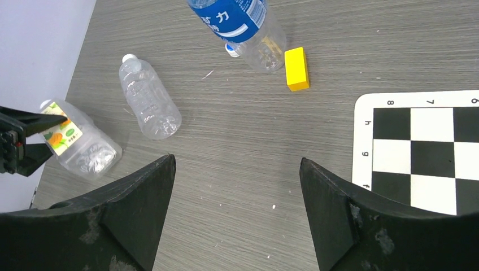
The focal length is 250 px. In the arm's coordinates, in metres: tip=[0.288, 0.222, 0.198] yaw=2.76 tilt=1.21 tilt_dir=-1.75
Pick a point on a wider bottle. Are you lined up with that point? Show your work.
Wider bottle: pixel (87, 152)
Spot straight below the gripper: (306, 186)
Gap right in the image ≈ -0.362 m
Gap up in the image ≈ 0.064 m
Image right, in the arm's axes = (cos(yaw), sin(yaw)) = (cos(2.76), sin(2.76)) = (-0.928, 0.372)
Image up, in the arm's axes = (-sin(yaw), cos(yaw)) = (-0.372, -0.928)
Move = gap right · image right + gap up · image up = -0.362 · (-0.928, 0.372) + 0.064 · (-0.372, -0.928) = (0.312, -0.194) m
New position = tip + move = (0.288, 0.222) + (0.312, -0.194) = (0.600, 0.028) m
Distance to move = √(0.312² + (-0.194)²) = 0.367 m
Lined up (within 0.02 m)? 0.367 ≥ 0.02, so no
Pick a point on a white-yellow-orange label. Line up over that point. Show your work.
White-yellow-orange label: pixel (62, 135)
Spot straight below the gripper: (306, 186)
Gap right in the image ≈ -0.388 m
Gap up in the image ≈ 0.090 m
Image right, in the arm's axes = (cos(yaw), sin(yaw)) = (cos(2.76), sin(2.76)) = (-0.928, 0.372)
Image up, in the arm's axes = (-sin(yaw), cos(yaw)) = (-0.372, -0.928)
Move = gap right · image right + gap up · image up = -0.388 · (-0.928, 0.372) + 0.090 · (-0.372, -0.928) = (0.327, -0.228) m
New position = tip + move = (0.288, 0.222) + (0.327, -0.228) = (0.615, -0.006) m
Distance to move = √(0.327² + (-0.228)²) = 0.399 m
Already lined up (within 0.02 m)? 0.399 ≥ 0.02, so no
